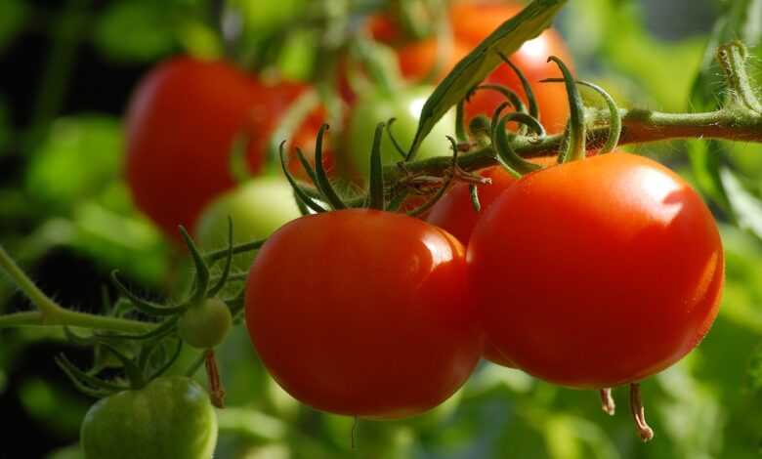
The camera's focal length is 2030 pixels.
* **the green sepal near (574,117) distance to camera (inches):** 20.1
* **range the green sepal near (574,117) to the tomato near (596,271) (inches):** 1.8
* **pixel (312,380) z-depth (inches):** 20.0
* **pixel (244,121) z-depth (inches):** 35.8
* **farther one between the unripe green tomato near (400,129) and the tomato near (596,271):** unripe green tomato
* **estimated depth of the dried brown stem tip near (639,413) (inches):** 20.3
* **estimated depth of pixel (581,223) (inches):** 19.3
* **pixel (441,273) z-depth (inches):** 20.0
